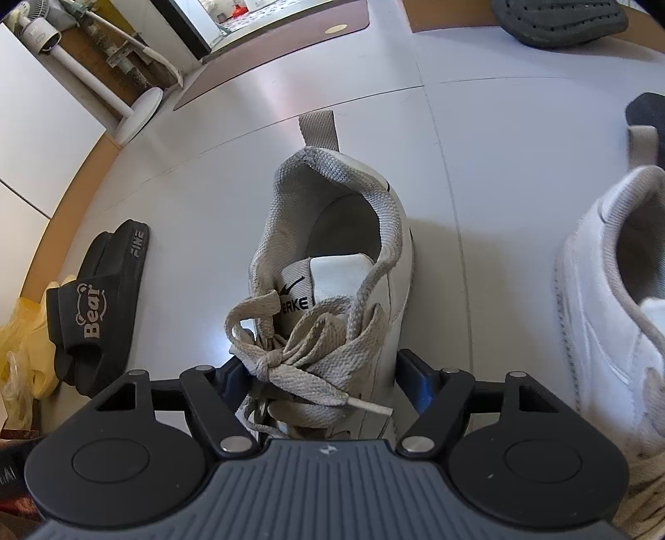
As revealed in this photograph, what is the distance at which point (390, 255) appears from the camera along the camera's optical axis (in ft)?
0.394

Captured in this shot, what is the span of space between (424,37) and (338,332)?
0.551 meters

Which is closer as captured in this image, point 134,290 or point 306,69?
point 134,290

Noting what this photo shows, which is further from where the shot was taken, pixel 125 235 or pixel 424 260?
pixel 125 235

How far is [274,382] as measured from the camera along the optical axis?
0.348ft

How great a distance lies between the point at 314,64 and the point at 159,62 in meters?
0.782

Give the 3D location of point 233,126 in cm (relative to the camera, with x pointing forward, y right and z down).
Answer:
(46.1, -16.4, -26.5)

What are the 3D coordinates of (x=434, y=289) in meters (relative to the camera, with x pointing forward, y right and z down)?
(0.217, 0.076, 0.006)

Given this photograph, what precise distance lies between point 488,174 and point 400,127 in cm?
11.9

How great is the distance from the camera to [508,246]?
206 mm

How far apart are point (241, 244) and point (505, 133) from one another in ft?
0.988

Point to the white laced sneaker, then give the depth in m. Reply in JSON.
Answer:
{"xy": [333, 291], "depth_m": 0.132}

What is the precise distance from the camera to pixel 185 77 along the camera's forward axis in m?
0.900

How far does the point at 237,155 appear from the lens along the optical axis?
1.328 ft

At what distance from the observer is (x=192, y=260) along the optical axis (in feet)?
1.114

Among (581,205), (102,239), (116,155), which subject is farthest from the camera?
(116,155)

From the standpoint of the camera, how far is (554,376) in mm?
156

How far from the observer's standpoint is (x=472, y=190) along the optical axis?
0.239 metres
